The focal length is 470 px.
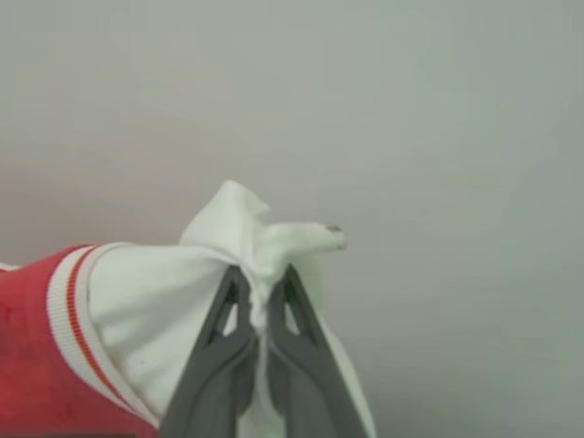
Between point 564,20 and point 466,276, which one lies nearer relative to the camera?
point 564,20

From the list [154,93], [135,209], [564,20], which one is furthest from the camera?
[135,209]

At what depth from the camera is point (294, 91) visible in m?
0.27

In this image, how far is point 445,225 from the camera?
30.7 centimetres

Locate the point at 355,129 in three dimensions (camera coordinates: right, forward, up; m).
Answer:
(0.037, 0.281, 0.053)

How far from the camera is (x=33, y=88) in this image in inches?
11.55

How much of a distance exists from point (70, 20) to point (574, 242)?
335mm

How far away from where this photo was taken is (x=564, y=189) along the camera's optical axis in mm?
284

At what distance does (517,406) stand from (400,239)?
19.9 centimetres

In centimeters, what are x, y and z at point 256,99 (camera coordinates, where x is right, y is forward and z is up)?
(-2.1, 27.9, 7.1)

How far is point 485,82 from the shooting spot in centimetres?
25.7

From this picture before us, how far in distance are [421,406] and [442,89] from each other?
0.28m

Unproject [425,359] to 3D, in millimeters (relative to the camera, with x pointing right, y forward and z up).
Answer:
(107, 377, -114)

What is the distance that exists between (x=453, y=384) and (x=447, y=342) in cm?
5.1

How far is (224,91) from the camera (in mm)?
278

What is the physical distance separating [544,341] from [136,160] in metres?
0.32

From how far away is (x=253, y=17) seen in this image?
25.4 centimetres

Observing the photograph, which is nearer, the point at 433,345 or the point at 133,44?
the point at 133,44

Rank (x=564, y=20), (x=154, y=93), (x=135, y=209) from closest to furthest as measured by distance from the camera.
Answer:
1. (x=564, y=20)
2. (x=154, y=93)
3. (x=135, y=209)

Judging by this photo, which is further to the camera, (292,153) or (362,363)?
(362,363)

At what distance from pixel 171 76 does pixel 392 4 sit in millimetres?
129

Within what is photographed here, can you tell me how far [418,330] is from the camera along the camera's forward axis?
0.36 meters

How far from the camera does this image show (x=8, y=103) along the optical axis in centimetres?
30.2
